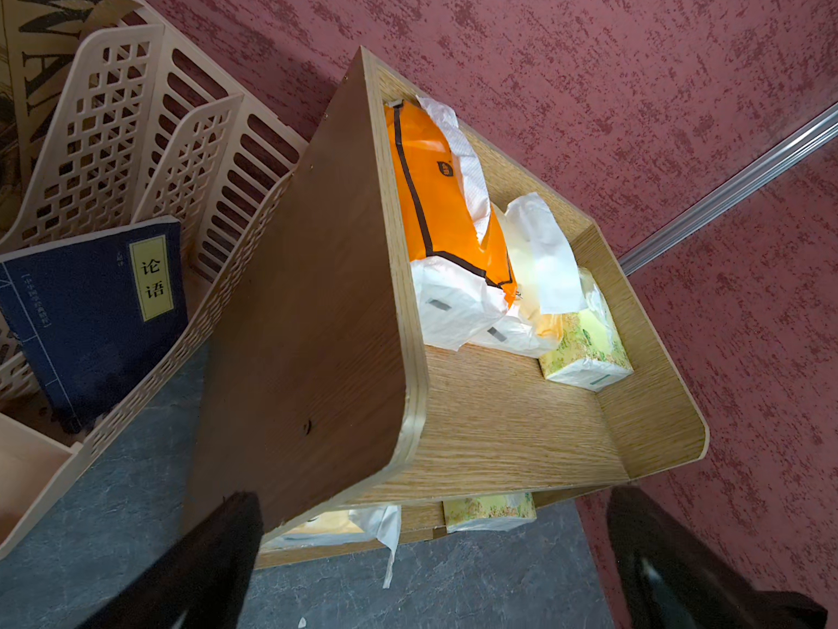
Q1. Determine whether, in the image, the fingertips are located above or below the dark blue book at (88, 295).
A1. below

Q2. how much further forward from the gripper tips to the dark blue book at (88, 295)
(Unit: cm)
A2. 22.3 cm

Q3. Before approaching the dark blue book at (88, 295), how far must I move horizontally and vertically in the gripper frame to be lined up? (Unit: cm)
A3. left 30.2 cm, then down 5.4 cm

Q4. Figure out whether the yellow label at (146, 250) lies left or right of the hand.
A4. left

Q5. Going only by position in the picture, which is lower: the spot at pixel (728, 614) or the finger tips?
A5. the spot at pixel (728, 614)

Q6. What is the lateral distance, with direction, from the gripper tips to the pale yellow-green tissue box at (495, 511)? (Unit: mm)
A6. right 58 mm

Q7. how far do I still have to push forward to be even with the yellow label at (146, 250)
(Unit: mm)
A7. 264 mm

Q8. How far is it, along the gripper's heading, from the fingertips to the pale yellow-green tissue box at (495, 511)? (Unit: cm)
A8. 16.6 cm

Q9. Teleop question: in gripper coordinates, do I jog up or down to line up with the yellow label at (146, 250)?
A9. down

